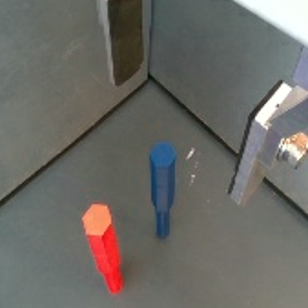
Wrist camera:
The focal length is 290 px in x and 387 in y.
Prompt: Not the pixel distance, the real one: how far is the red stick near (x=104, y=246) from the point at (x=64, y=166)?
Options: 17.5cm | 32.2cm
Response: 17.5cm

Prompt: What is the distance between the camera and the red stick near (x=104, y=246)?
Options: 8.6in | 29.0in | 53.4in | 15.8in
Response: 8.6in

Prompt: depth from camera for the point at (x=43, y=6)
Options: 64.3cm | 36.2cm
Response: 36.2cm

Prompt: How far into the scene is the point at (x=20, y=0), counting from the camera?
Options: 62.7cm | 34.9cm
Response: 34.9cm

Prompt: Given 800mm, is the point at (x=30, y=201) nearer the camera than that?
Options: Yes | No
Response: Yes

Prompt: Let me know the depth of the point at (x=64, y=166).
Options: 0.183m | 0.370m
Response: 0.370m

